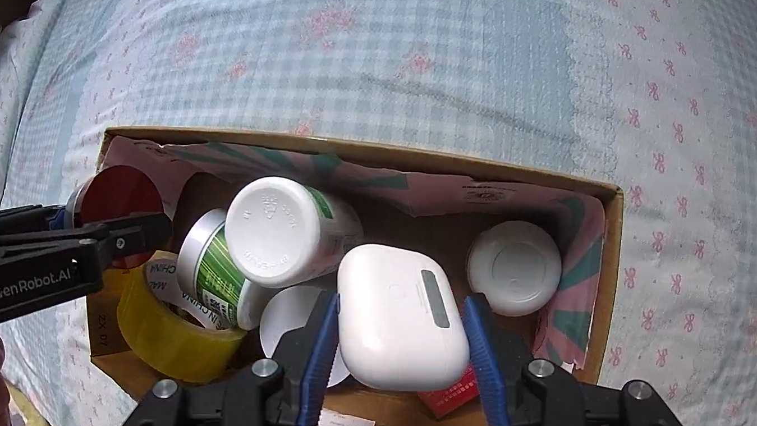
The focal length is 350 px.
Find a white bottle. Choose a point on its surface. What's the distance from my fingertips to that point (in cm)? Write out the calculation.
Where the fingertips would meet: pixel (402, 311), depth ≈ 12.9 cm
White bottle: pixel (287, 233), depth ≈ 13.9 cm
Forward = object depth − fingertip depth = 13.9 − 12.9 = 1.0 cm
Right of the fingertips ≈ -4.8 cm
Down from the fingertips ≈ -2.9 cm
Distance = √(forward² + right² + down²) = √(1.0² + (-4.8)² + (-2.9)²) = 5.7 cm
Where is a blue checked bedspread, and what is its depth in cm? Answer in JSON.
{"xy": [399, 17], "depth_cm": 24.6}
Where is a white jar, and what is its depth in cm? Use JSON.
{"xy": [514, 270], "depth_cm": 18.1}
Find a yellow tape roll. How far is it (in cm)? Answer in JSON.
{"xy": [175, 331], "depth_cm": 16.5}
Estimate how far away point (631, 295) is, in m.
0.209
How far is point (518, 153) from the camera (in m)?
0.227
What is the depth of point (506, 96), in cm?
22.9
